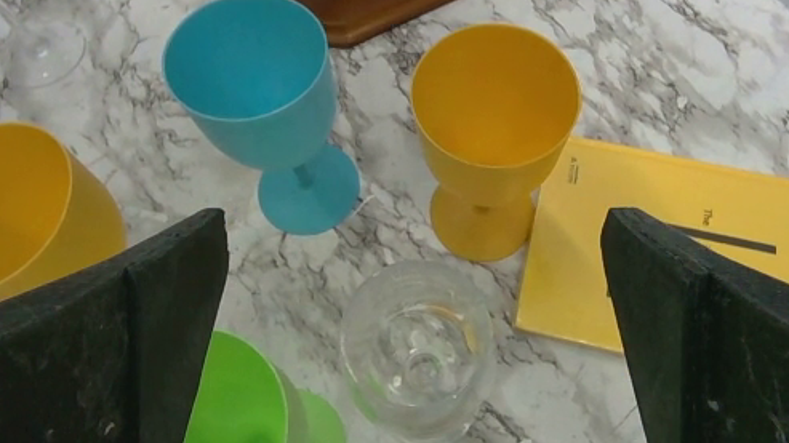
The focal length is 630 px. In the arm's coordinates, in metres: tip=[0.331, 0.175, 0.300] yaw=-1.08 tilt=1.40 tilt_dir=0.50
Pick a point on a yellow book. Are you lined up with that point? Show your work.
Yellow book: pixel (784, 227)
Going straight down, the gripper lands at: (430, 397)
Gap right in the picture ≈ 0.245 m
Gap up in the picture ≈ 0.104 m
Picture right, in the arm's axes = (cos(yaw), sin(yaw)) = (cos(-1.08), sin(-1.08)) = (0.471, -0.882)
Picture up, in the arm's axes = (-sin(yaw), cos(yaw)) = (0.882, 0.471)
Move = gap right × picture right + gap up × picture up = 0.245 × (0.471, -0.882) + 0.104 × (0.882, 0.471) = (0.207, -0.167) m
Goal = tip + move = (0.331, 0.175) + (0.207, -0.167) = (0.538, 0.008) m
Distance to move = √(0.207² + (-0.167)²) = 0.266 m
Lined up (within 0.02 m)? 0.266 ≥ 0.02, so no
